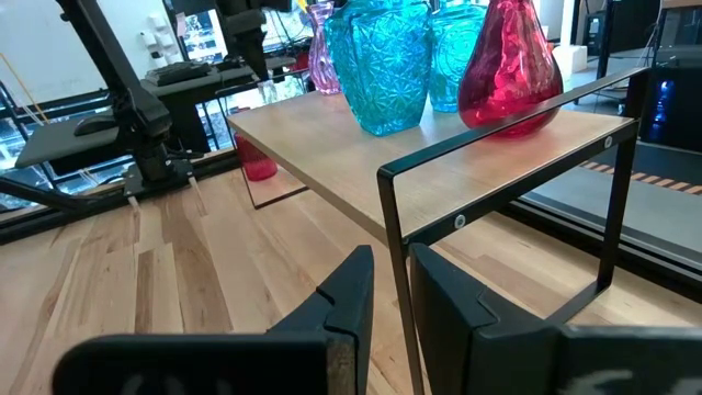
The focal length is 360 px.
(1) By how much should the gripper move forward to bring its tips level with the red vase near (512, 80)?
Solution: Still 14.4 cm.
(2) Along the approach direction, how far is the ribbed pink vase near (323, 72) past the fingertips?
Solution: 40.6 cm in the pointing direction.
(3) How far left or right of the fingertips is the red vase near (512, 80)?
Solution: Just about 8.8 cm right.
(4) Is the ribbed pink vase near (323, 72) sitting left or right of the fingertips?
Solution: Left!
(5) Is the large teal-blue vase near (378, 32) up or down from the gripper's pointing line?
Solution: Shift up.
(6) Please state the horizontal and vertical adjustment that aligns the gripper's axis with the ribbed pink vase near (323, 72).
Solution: Move the gripper 5.8 cm left and 4.5 cm up.
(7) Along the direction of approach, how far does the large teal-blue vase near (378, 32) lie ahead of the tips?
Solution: The large teal-blue vase near (378, 32): 18.5 cm.
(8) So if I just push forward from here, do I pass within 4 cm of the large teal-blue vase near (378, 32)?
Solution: Nope
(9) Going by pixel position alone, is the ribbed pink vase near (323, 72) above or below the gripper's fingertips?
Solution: In the frame, the ribbed pink vase near (323, 72) is above the gripper's fingertips.
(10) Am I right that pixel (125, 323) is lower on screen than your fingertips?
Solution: Yep.
